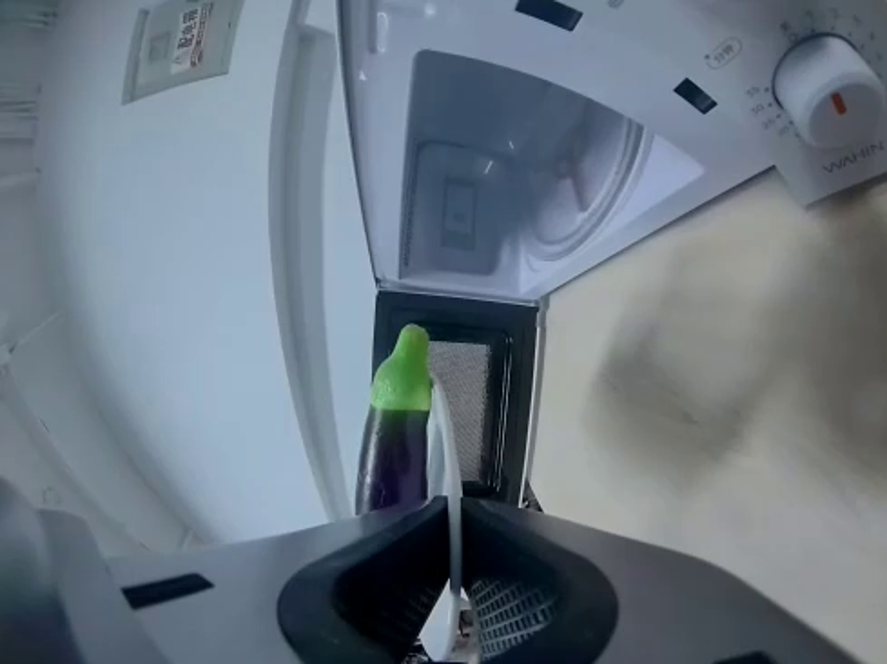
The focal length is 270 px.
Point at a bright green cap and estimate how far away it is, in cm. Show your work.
Location: (403, 374)
Edge pixels: (400, 334), (400, 409)
Size in pixels = 409 − 334 = 75 px
Physical size ≈ 3.4 cm
Distance = focal length × physical size ÷ size in pixels = 270 × 3.4 ÷ 75 = 12.2 cm
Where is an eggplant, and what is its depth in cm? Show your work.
Location: (390, 470)
Edge pixels: (366, 419), (426, 421)
Size in pixels = √((426 − 366)² + (421 − 419)²) = 60 px
Physical size ≈ 2.8 cm
Distance = focal length × physical size ÷ size in pixels = 270 × 2.8 ÷ 60 = 12.6 cm
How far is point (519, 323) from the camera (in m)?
0.400
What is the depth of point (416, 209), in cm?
36.2
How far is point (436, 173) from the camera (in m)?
0.385
